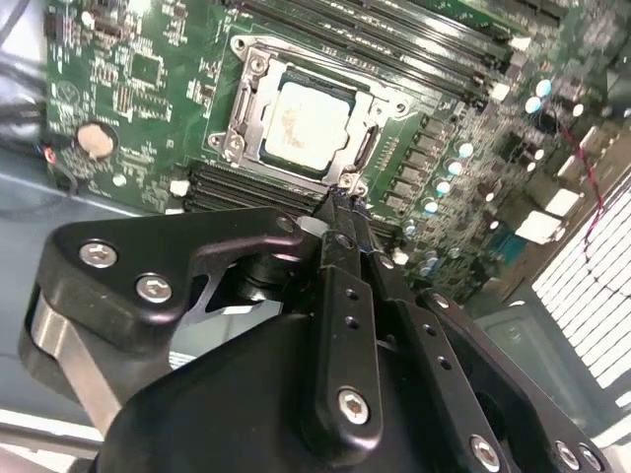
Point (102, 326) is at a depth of 0.066 metres.
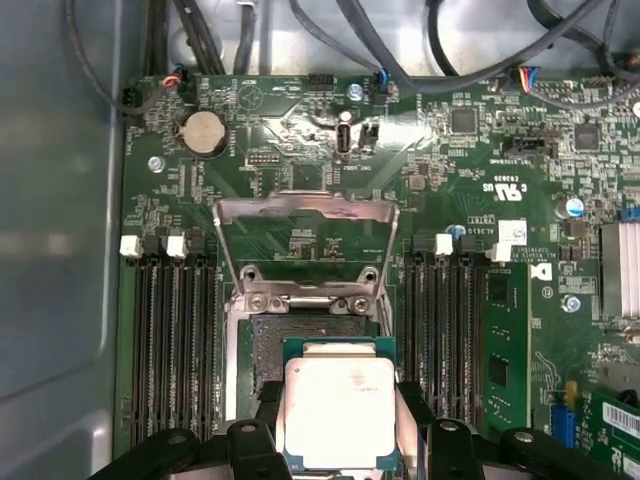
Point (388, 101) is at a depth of 0.189 metres.
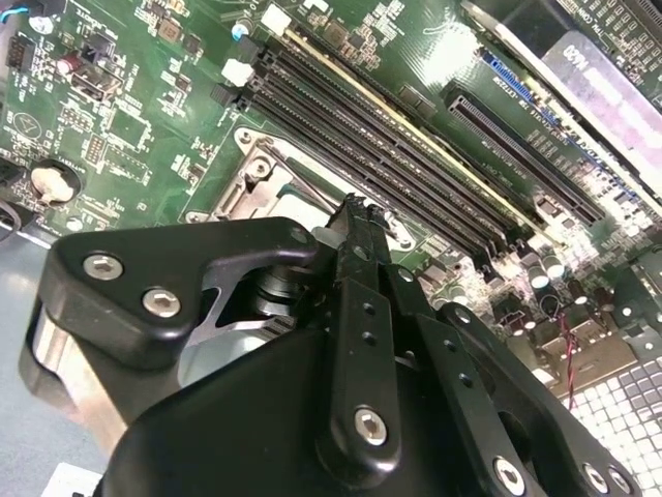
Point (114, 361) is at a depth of 0.068 metres.
